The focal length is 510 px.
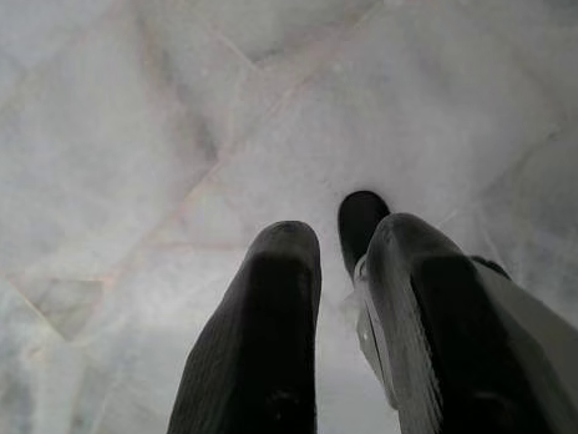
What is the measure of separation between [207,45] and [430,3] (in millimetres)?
294

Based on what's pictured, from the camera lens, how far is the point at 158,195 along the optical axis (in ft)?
2.27

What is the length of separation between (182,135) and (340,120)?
0.21 m

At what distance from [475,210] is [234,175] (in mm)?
313

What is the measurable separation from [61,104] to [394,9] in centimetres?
46.7

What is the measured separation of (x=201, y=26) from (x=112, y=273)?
355 mm

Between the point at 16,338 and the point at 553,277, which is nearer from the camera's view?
the point at 553,277

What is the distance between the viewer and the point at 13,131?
720mm

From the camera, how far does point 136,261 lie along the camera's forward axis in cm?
70.1

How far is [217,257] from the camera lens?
0.68 metres

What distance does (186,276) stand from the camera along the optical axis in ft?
2.27

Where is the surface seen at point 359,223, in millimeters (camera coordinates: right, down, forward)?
(88, 8, 633)

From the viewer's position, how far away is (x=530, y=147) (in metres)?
0.62

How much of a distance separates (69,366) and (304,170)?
0.43 m

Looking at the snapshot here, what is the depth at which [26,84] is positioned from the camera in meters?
0.71

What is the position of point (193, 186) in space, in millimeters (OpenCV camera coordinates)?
(-127, -41, 682)

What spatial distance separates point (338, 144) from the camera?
0.65m

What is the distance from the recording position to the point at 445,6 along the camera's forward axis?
62.3 centimetres

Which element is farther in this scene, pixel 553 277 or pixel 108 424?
pixel 108 424

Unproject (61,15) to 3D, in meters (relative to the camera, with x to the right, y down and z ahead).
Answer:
(-0.314, -0.278, 0.700)
